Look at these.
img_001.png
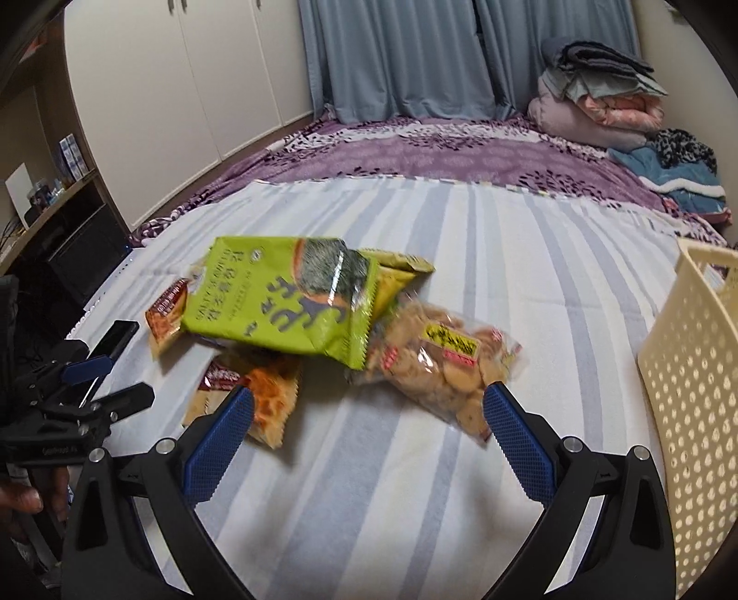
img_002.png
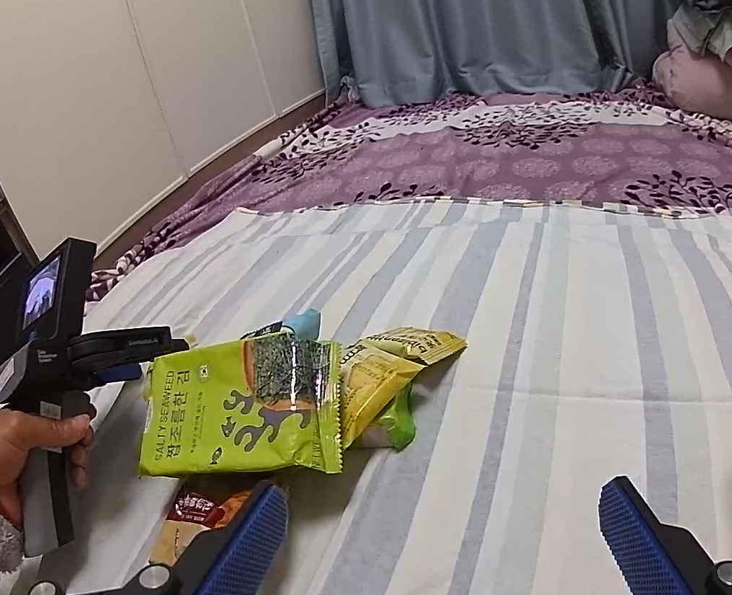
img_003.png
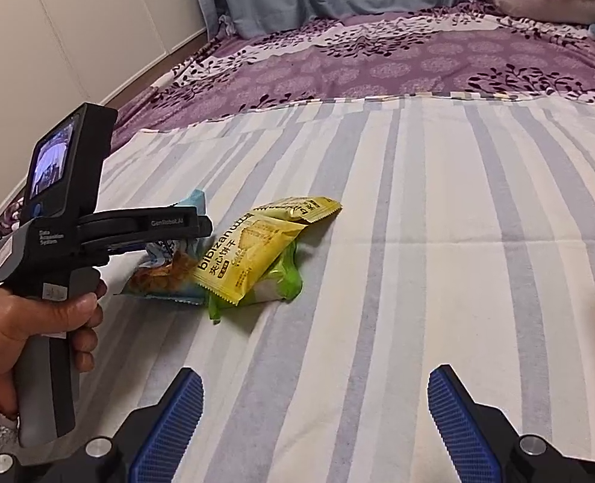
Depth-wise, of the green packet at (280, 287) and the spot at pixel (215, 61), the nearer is the green packet at (280, 287).
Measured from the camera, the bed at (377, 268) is 25 cm away.
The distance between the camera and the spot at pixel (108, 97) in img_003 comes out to 97 cm.
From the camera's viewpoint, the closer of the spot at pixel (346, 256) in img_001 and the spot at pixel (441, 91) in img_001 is the spot at pixel (346, 256) in img_001.
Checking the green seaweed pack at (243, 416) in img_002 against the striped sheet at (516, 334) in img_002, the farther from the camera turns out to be the striped sheet.
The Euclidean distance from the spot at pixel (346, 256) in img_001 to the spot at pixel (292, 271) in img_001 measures 4 cm.
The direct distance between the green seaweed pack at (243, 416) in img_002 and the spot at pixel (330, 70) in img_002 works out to 149 cm.
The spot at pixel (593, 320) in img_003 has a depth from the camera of 17 cm.
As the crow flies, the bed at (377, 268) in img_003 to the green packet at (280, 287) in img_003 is 7 cm.
